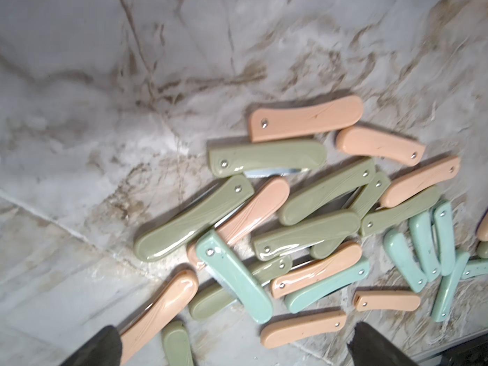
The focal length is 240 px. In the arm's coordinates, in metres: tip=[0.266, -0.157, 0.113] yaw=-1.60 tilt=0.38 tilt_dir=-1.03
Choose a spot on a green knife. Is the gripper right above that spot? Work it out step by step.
Green knife: at (299, 299)
Going straight down, the gripper lands at: (199, 244)
Error right in the picture ≈ 0.094 m
Error up in the picture ≈ -0.070 m
Picture right, in the arm's axes = (cos(yaw), sin(yaw)) = (cos(-1.60), sin(-1.60)) = (-0.029, -1.000)
Picture up, in the arm's axes = (-sin(yaw), cos(yaw)) = (1.000, -0.029)
Move = error right * picture right + error up * picture up = 0.094 * (-0.029, -1.000) + (-0.070) * (1.000, -0.029) = (-0.073, -0.092) m
New position = tip + move = (0.266, -0.157) + (-0.073, -0.092) = (0.193, -0.249) m
Length of the move = sqrt((-0.073)^2 + (-0.092)^2) = 0.117 m
Lined up (within 0.02 m)? 0.117 >= 0.02, so no
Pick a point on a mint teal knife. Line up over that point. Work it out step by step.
Mint teal knife: at (224, 267)
Going straight down, the gripper lands at: (199, 244)
Error right in the picture ≈ 0.019 m
Error up in the picture ≈ -0.020 m
Picture right, in the arm's axes = (cos(yaw), sin(yaw)) = (cos(-1.60), sin(-1.60)) = (-0.029, -1.000)
Picture up, in the arm's axes = (-sin(yaw), cos(yaw)) = (1.000, -0.029)
Move = error right * picture right + error up * picture up = 0.019 * (-0.029, -1.000) + (-0.020) * (1.000, -0.029) = (-0.021, -0.018) m
New position = tip + move = (0.266, -0.157) + (-0.021, -0.018) = (0.245, -0.175) m
Length of the move = sqrt((-0.021)^2 + (-0.018)^2) = 0.028 m
Lined up before moving (within 0.02 m)? 0.028 >= 0.02, so no
